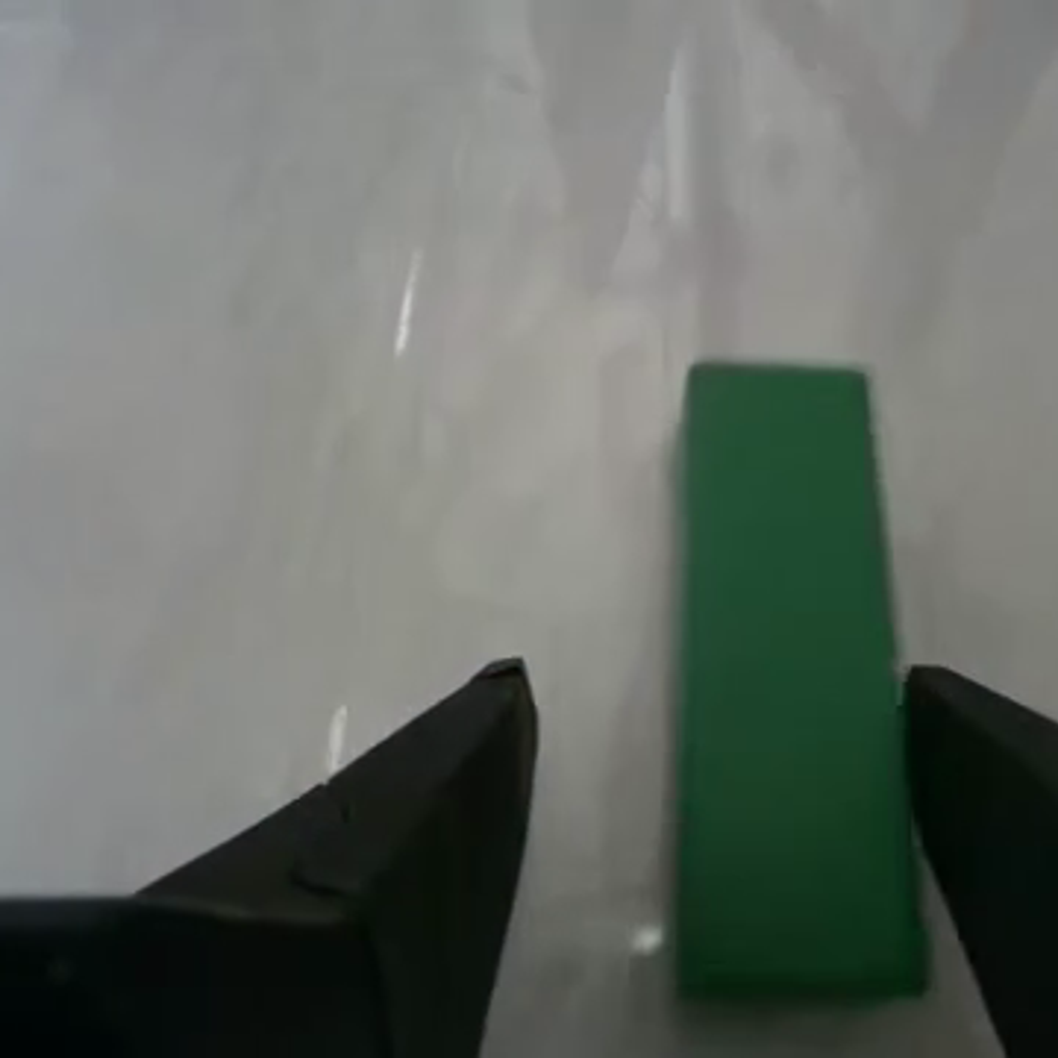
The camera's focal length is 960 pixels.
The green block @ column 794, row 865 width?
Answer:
about 2.5 cm
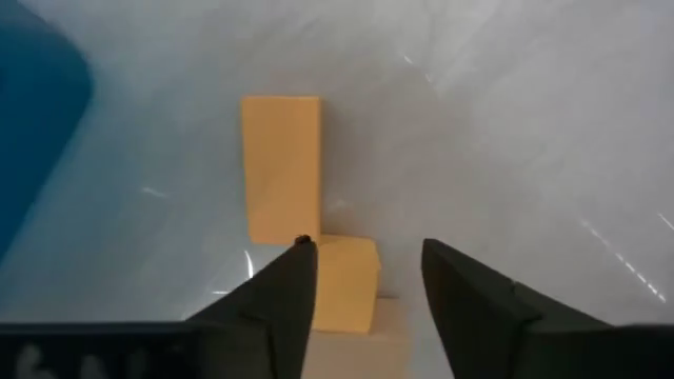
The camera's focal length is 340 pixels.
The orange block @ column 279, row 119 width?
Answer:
about 3.1 cm
